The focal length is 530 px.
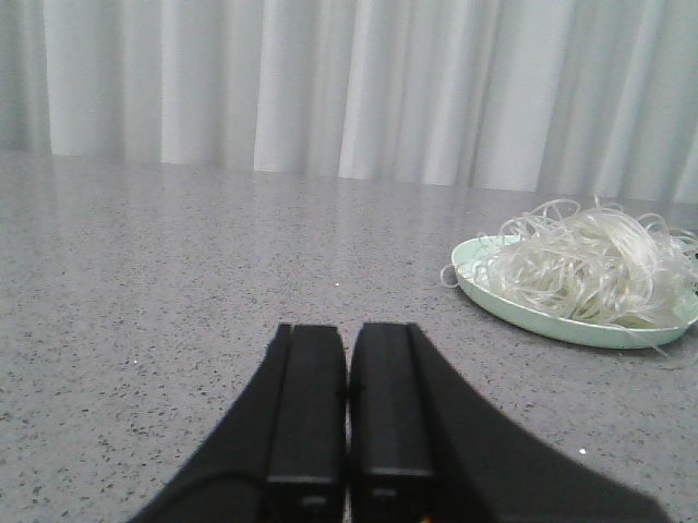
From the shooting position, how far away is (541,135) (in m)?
0.793

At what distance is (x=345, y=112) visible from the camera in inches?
30.54

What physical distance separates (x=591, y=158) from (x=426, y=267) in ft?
1.601

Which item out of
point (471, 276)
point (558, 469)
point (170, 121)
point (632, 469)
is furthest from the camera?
point (170, 121)

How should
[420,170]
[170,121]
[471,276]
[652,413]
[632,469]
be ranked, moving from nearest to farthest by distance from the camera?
1. [632,469]
2. [652,413]
3. [471,276]
4. [170,121]
5. [420,170]

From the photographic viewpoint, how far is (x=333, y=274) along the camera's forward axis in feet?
1.448

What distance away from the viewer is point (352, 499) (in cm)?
7.9

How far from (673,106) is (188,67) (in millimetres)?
710

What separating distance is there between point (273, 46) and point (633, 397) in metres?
0.613

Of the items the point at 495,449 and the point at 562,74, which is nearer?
the point at 495,449

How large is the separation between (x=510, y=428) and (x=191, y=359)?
26.0 cm

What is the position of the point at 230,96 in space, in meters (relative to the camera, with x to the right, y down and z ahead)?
(-0.172, -0.203, 0.774)

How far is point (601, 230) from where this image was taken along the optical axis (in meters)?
0.374

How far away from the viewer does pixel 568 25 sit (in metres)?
0.745

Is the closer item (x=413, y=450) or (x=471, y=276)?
(x=413, y=450)

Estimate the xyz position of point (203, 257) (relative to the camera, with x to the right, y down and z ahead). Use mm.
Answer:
(-123, 17, 449)

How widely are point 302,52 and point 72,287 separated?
496mm

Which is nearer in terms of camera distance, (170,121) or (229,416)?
(229,416)

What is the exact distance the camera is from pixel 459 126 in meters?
0.792

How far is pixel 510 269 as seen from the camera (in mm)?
375

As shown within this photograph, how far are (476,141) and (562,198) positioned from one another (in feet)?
0.501

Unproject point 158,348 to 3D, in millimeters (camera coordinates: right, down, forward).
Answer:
(-111, 64, 312)

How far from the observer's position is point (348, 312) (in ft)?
1.240
